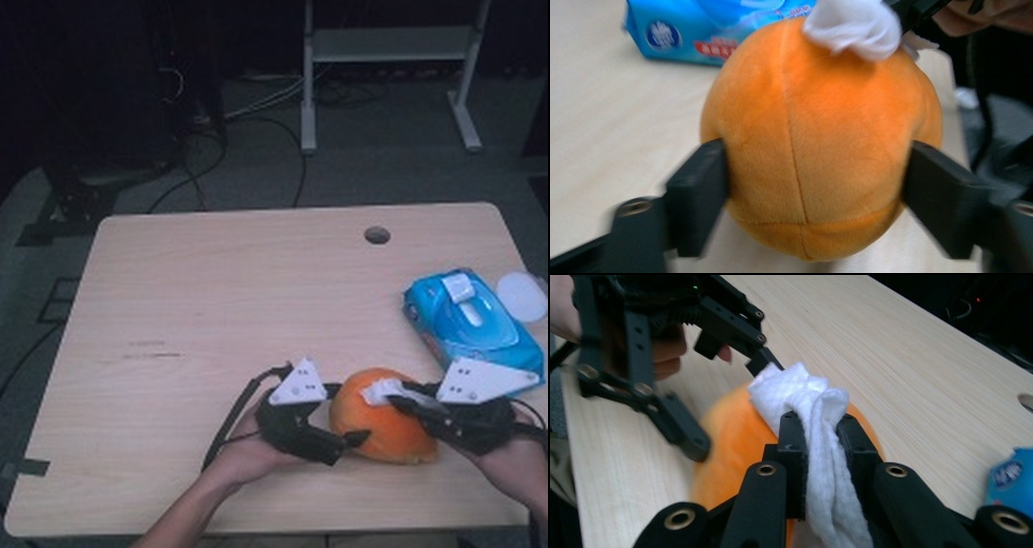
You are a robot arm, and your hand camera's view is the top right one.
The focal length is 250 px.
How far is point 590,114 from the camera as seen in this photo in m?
0.207

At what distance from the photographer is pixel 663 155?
186 millimetres

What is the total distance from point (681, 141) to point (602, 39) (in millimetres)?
201

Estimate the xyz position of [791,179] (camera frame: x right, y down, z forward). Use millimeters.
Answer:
(0, 13, 75)

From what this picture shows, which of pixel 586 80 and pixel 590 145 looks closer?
pixel 590 145

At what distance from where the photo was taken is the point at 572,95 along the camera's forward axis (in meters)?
0.219

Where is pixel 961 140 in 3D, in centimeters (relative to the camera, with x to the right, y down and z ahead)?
(16.3, 0.4, 23.5)

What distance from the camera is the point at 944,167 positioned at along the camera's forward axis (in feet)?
0.229

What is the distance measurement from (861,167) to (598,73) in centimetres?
28.2

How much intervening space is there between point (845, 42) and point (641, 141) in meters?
0.182

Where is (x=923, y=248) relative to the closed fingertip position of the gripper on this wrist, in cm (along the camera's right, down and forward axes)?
(7.5, 6.5, 4.5)

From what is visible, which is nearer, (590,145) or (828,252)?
(828,252)

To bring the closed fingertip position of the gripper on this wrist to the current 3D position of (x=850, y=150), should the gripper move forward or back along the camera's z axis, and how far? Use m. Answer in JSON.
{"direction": "back", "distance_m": 0.039}

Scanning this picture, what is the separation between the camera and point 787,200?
3.07 inches

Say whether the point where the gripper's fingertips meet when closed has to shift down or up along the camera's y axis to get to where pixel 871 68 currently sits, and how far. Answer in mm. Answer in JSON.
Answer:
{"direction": "up", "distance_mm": 29}

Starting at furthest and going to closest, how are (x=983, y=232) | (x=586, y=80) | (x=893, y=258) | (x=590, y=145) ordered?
(x=586, y=80) > (x=590, y=145) > (x=893, y=258) > (x=983, y=232)

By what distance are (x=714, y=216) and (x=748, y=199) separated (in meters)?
0.012

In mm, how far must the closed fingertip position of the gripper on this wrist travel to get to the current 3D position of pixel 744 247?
78

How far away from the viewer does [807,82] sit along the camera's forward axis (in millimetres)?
74

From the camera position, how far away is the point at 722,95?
8.3cm

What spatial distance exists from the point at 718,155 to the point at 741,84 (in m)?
0.024

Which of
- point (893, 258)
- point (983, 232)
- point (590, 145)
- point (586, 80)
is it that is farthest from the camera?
point (586, 80)

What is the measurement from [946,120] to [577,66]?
38.0 cm

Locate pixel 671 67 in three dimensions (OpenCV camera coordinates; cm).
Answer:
(-12.9, -7.4, 26.4)

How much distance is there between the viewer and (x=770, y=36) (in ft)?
0.272

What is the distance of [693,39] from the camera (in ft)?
0.800
